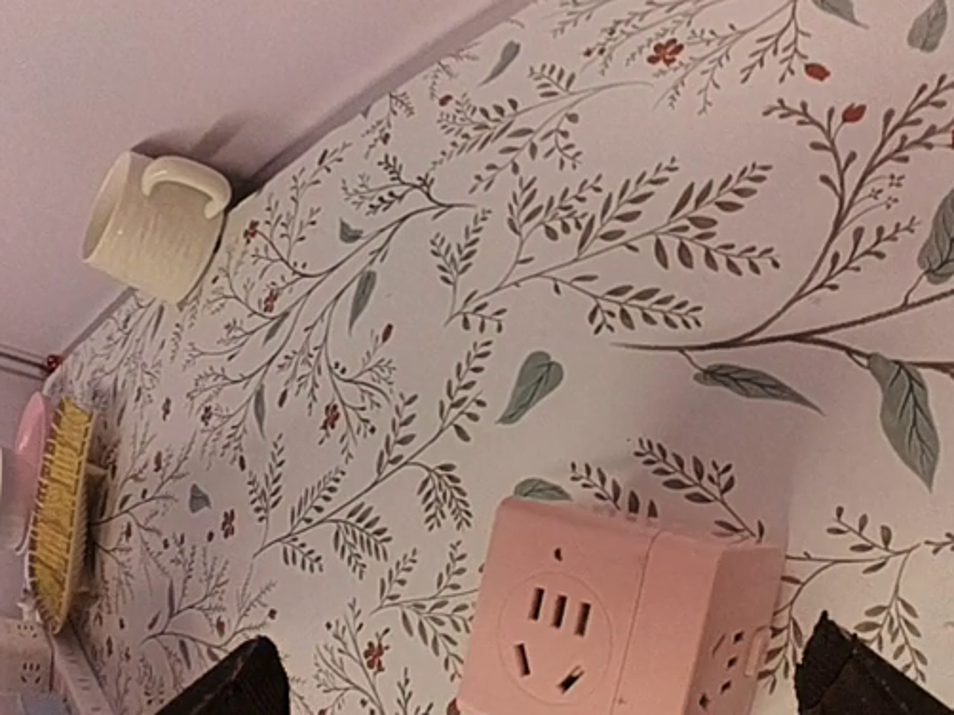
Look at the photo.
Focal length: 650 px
Input: how far from the pink socket block located at (618, 643) are the gripper tips right now
Output: 0.038 meters
